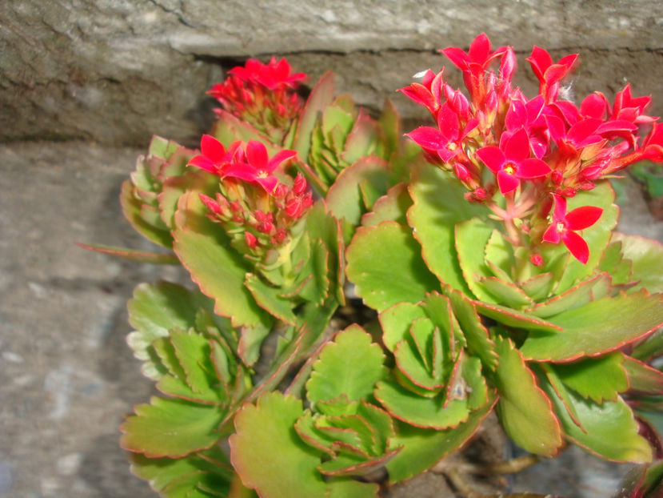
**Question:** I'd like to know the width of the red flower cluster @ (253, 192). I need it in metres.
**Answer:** 0.046 m

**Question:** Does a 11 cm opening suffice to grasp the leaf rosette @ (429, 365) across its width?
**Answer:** Yes

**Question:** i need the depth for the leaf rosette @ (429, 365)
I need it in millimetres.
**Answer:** 310 mm

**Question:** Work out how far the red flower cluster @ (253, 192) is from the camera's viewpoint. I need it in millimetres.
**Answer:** 310 mm

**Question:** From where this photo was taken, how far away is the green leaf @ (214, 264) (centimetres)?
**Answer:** 32.6 cm

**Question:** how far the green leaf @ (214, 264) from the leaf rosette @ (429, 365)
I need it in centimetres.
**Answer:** 9.3 cm

